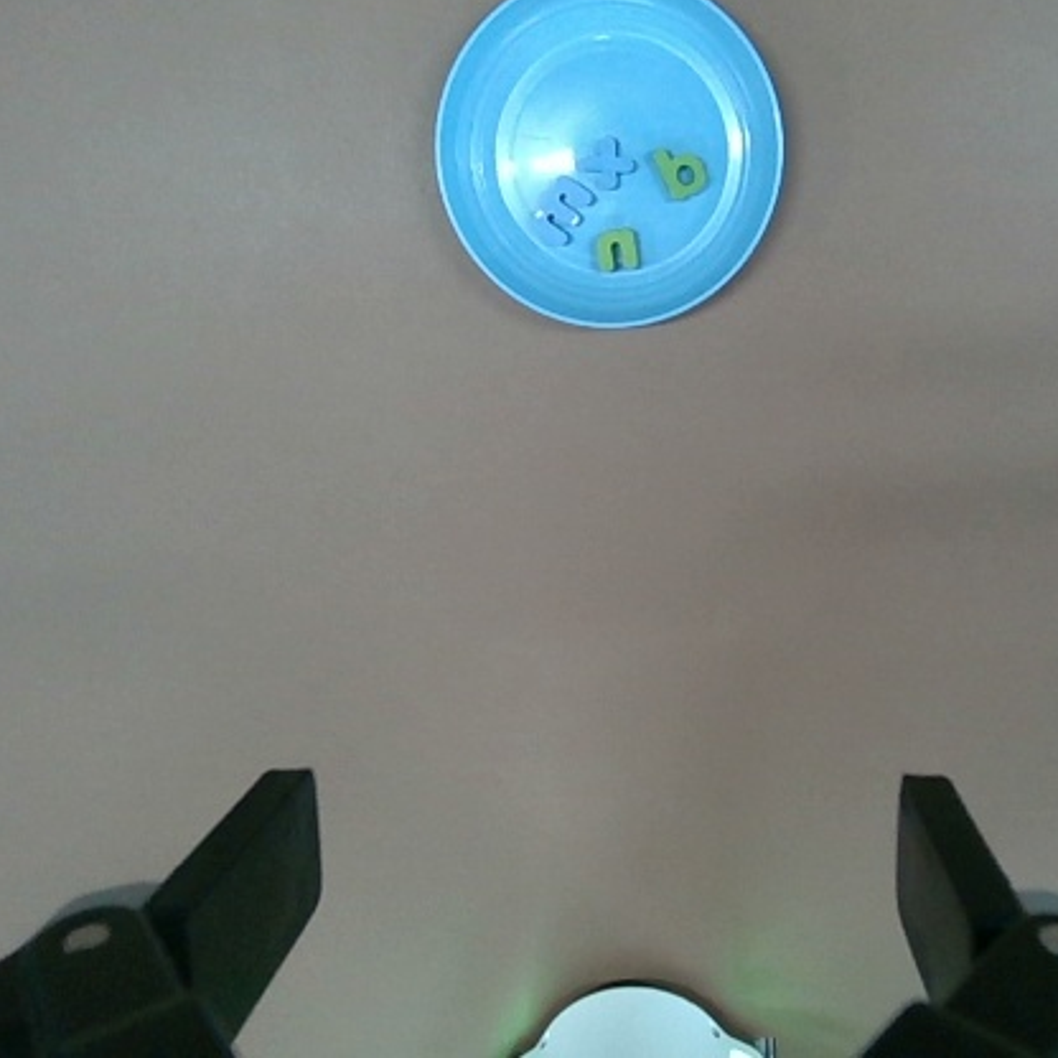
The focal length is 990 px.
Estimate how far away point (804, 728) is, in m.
0.667
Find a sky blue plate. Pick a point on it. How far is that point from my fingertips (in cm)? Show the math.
Where the fingertips would meet: at (607, 831), depth ≈ 16.4 cm
Sky blue plate: at (494, 92), depth ≈ 56.8 cm
Ahead = object depth - fingertip depth = 56.8 - 16.4 = 40.4 cm
Right of the fingertips ≈ -9.1 cm
Down from the fingertips ≈ -27.4 cm
Straight-line distance = √(ahead² + right² + down²) = √(40.4² + (-9.1)² + (-27.4)²) = 49.7 cm
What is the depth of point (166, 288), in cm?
60.5
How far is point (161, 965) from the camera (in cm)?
10.0
